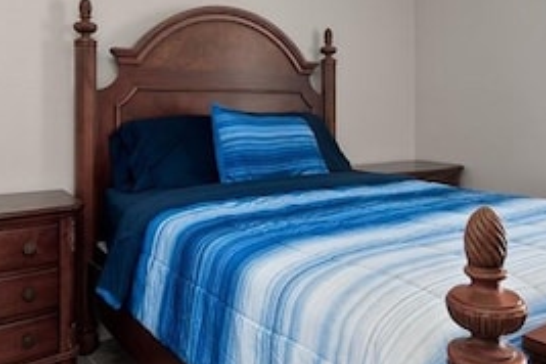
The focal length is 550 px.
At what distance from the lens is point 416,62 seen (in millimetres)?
4205

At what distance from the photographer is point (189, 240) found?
74.1 inches

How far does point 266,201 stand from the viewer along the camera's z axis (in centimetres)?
229

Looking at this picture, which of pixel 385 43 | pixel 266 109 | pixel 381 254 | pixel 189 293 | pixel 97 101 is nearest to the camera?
pixel 381 254

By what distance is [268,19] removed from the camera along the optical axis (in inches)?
135

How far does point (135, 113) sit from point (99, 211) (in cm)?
54

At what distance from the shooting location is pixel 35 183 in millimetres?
2690

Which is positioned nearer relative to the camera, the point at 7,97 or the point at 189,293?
the point at 189,293

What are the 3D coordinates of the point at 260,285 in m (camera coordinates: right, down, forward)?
(-0.03, 0.26, 1.49)

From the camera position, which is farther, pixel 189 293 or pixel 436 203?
pixel 436 203

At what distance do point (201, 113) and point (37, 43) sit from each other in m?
0.90

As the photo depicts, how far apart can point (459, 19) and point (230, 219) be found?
2.72 metres

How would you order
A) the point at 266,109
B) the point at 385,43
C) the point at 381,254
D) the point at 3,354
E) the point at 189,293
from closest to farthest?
the point at 381,254
the point at 189,293
the point at 3,354
the point at 266,109
the point at 385,43

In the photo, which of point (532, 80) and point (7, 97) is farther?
point (532, 80)

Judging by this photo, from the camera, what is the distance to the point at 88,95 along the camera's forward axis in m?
2.70

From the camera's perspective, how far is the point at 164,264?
6.52 feet

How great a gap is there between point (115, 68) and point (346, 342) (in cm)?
214

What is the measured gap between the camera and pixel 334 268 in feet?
4.61

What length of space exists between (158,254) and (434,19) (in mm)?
2961

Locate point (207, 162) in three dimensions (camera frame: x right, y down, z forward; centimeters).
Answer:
(-32, -11, 275)

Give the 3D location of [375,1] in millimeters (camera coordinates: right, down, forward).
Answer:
(753, -1340, 3932)

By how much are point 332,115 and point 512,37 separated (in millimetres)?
1287

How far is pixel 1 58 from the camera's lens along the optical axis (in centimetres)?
254
